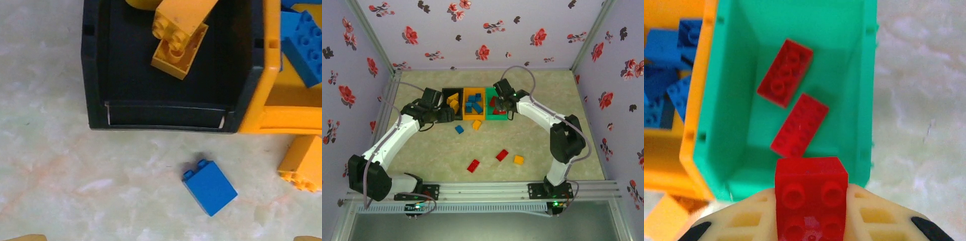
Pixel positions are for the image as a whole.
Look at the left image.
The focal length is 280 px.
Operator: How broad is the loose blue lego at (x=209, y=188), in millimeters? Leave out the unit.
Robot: 33
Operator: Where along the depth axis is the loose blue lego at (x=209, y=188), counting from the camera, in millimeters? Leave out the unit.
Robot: 243
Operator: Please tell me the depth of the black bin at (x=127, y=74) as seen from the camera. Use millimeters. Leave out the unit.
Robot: 249
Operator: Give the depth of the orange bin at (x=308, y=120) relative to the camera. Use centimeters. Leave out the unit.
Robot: 23.4
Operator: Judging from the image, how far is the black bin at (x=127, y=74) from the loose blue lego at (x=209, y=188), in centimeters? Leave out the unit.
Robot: 12.4
